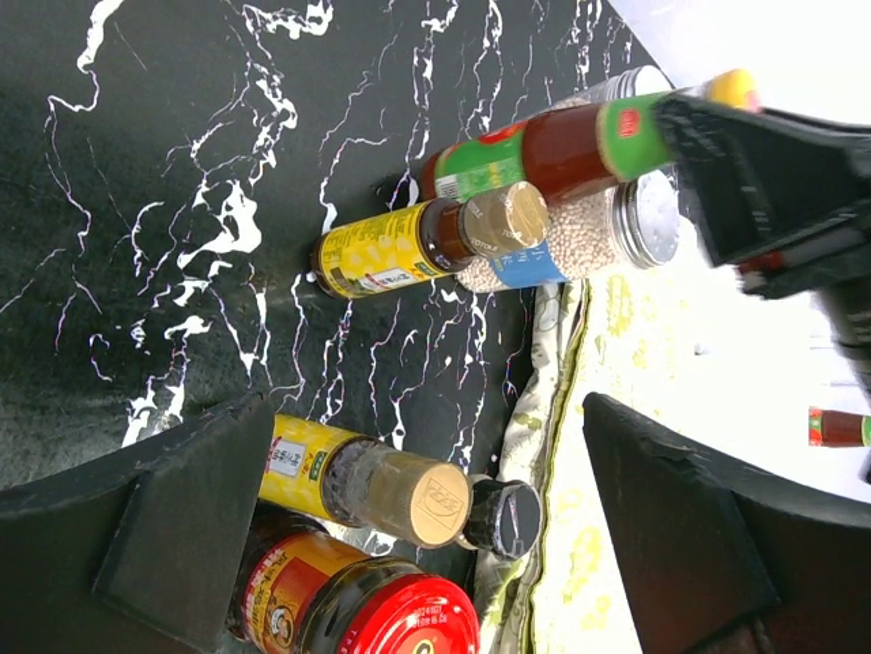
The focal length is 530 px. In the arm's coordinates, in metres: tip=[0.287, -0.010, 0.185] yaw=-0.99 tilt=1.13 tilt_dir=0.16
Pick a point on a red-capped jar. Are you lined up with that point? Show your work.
Red-capped jar: at (309, 596)
Where the gripper would land, going straight down: (215, 393)
Error right in the image ≈ 0.012 m
Error up in the image ≈ -0.080 m
Image right, in the arm's axes = (cos(yaw), sin(yaw)) = (cos(-0.99), sin(-0.99)) = (0.549, -0.836)
Image up, in the arm's axes = (-sin(yaw), cos(yaw)) = (0.836, 0.549)
Move = error right * image right + error up * image up = 0.012 * (0.549, -0.836) + (-0.080) * (0.836, 0.549) = (-0.060, -0.054) m
New position = tip + move = (0.287, -0.010) + (-0.060, -0.054) = (0.227, -0.064) m
Length of the move = sqrt((-0.060)^2 + (-0.054)^2) = 0.081 m
Lined up (within 0.02 m)? 0.081 >= 0.02, so no
